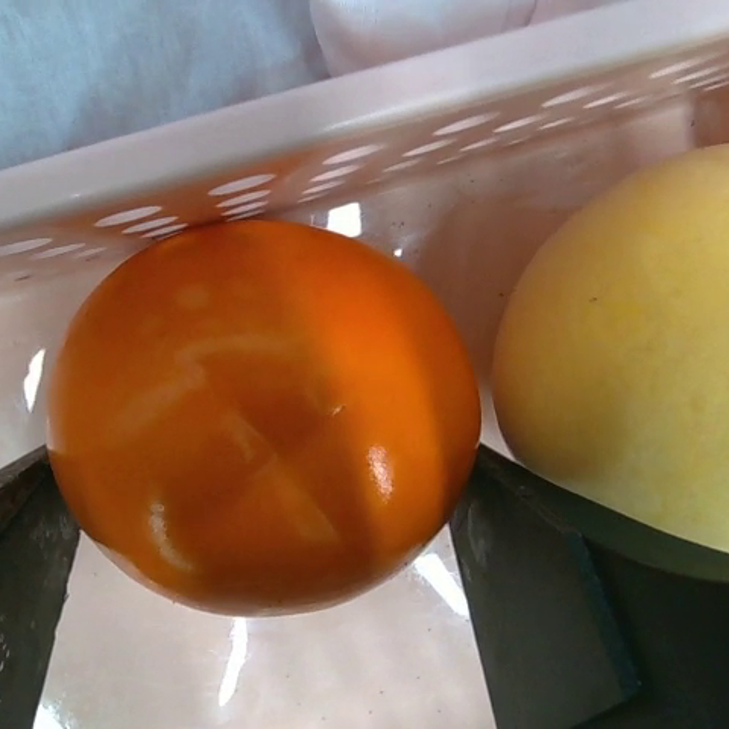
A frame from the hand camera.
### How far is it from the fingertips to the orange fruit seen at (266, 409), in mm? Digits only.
56

